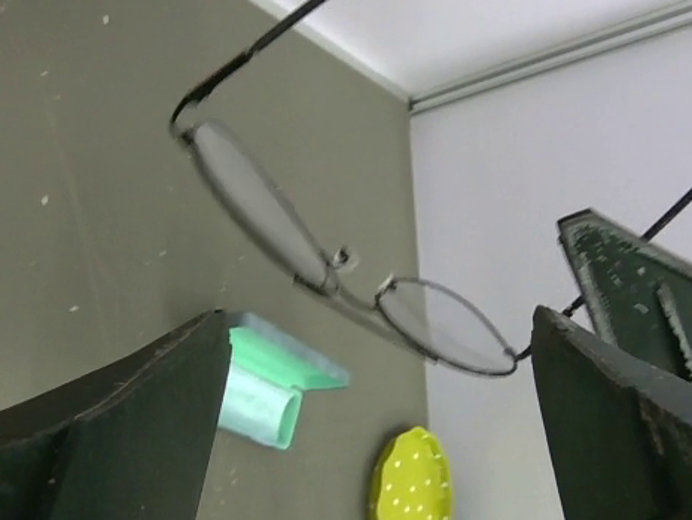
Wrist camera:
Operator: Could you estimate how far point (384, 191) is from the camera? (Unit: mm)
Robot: Close to 891 mm.
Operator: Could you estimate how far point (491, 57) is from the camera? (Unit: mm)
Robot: Close to 921 mm.
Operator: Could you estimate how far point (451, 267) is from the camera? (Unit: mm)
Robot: Close to 969 mm.
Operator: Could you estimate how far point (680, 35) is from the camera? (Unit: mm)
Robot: Close to 788 mm.
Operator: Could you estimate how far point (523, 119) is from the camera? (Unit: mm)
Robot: Close to 925 mm.
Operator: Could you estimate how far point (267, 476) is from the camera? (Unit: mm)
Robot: Close to 615 mm.
